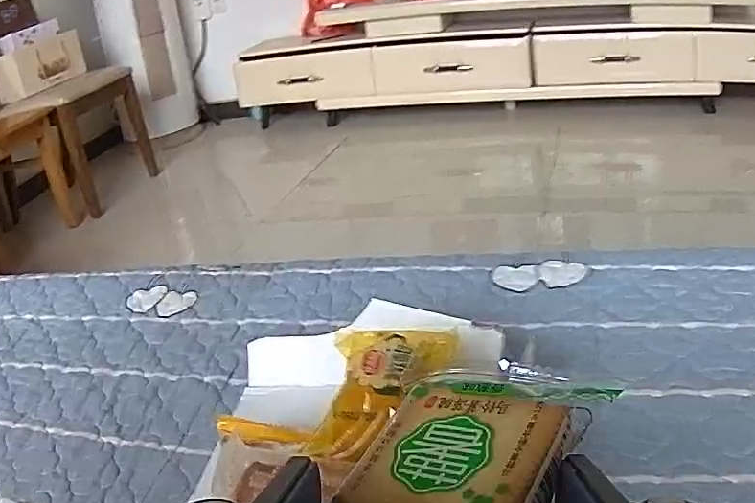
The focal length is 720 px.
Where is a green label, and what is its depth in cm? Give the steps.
Location: (454, 471)
Endpoints: (393, 458), (492, 449)
Span in pixels = sqrt((492 - 393)^2 + (458 - 449)^2) = 99 px
Real span ≈ 1.9 cm
Depth = focal length * real span / span in pixels = 720 * 1.9 / 99 = 13.8 cm
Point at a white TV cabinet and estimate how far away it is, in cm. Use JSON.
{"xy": [536, 59], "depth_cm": 234.9}
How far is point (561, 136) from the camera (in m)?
2.300
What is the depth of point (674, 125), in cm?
229.8
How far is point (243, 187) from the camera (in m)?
2.239
